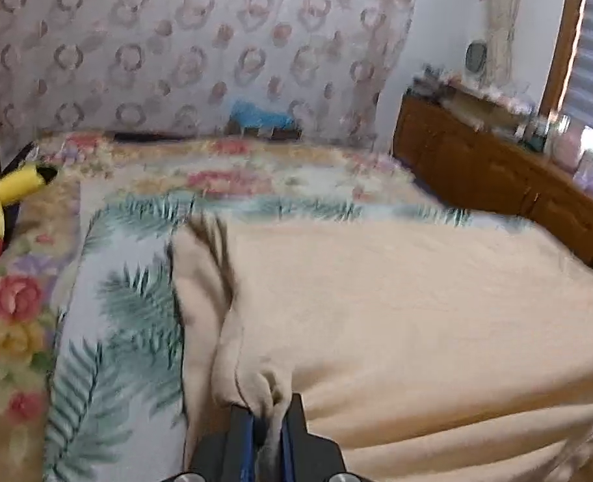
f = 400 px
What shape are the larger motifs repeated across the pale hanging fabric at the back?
Round
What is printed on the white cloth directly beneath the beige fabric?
Green palm-like leaves
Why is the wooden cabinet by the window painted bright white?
The cabinet isn't white; it is a brown wood color.
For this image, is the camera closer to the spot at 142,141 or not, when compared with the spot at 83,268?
no
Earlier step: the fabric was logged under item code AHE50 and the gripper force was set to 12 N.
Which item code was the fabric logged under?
The fabric was logged under item code AHE50.
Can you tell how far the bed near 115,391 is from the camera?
20 centimetres
